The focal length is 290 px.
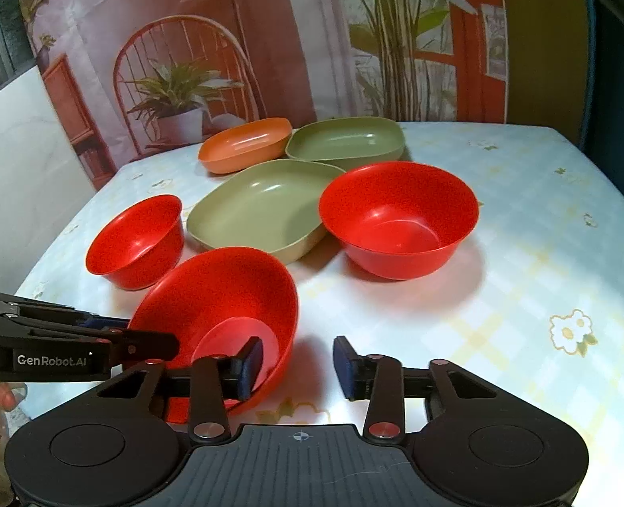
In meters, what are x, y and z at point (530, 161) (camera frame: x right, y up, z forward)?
(0.304, 0.132, 0.321)

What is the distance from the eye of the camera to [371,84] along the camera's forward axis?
0.510 m

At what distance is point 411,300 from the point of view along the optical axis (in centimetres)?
20.3

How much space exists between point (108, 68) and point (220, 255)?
0.794m

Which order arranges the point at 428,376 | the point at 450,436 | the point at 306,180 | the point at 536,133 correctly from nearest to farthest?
the point at 450,436
the point at 428,376
the point at 306,180
the point at 536,133

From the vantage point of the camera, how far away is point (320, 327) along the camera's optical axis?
20.0cm

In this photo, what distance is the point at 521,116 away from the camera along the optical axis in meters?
0.447

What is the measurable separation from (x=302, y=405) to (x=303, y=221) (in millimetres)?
176

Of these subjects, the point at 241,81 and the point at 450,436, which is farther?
the point at 241,81

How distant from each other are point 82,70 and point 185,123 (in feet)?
1.359

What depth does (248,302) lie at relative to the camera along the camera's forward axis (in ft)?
0.578

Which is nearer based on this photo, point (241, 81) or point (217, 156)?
point (217, 156)

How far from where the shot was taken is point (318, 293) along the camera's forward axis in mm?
224

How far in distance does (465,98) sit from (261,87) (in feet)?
1.365

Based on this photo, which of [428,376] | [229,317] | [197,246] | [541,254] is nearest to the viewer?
[428,376]

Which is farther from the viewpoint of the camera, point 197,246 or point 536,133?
point 536,133

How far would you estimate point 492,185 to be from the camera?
29.0 centimetres

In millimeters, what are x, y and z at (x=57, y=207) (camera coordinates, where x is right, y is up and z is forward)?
(-978, 199, 841)

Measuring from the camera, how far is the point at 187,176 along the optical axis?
0.456 m

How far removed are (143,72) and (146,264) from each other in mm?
621

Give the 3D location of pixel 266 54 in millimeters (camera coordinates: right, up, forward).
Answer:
(-85, 406, 504)

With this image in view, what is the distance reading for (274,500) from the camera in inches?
1.40

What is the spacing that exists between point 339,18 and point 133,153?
26.79 inches
